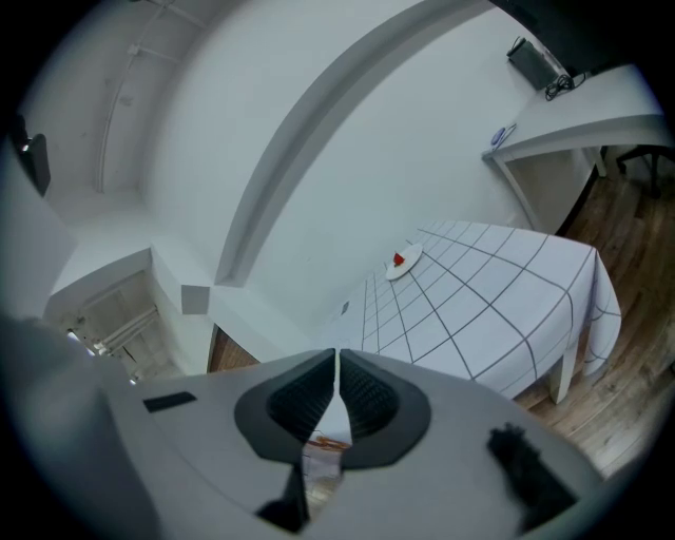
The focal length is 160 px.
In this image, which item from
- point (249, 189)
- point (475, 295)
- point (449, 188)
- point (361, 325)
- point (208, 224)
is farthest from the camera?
point (208, 224)

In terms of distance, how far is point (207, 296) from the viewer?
3.305 ft

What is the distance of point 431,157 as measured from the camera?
525 millimetres

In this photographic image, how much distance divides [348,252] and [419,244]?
0.36 metres

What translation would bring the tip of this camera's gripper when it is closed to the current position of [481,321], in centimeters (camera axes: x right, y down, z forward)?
(18.7, 1.1, 4.6)

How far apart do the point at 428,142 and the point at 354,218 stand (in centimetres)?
47.0

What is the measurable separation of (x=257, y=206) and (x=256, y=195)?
0.223ft

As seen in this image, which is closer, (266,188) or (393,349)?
(393,349)

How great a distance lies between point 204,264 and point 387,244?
3.977 feet

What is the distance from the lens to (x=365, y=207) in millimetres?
676

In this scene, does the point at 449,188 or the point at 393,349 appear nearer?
the point at 393,349

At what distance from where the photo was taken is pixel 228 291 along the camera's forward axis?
1.02 m

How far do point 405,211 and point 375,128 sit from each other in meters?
0.39

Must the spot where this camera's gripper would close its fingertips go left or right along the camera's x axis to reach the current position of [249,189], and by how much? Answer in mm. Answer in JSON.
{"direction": "left", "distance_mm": 412}

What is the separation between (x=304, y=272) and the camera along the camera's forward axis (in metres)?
0.89

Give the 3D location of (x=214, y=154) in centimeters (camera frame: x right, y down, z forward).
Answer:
(-67.3, -63.5, 61.9)

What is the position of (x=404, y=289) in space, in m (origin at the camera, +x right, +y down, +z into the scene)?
(0.176, 0.051, 0.397)

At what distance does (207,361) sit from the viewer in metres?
1.42

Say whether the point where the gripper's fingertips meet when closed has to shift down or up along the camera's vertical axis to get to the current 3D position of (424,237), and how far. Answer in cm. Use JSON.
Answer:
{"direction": "up", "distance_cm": 16.8}

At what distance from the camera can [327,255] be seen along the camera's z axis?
31.95 inches

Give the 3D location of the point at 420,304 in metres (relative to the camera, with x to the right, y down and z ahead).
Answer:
(0.168, 0.069, 0.296)

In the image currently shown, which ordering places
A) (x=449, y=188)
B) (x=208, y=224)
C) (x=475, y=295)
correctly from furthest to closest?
(x=208, y=224), (x=449, y=188), (x=475, y=295)

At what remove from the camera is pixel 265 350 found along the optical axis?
3.516 feet

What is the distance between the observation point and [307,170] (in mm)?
669

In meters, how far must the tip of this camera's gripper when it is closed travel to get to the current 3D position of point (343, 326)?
0.51

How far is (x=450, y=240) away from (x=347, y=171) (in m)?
0.52

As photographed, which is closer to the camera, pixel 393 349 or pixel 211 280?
pixel 393 349
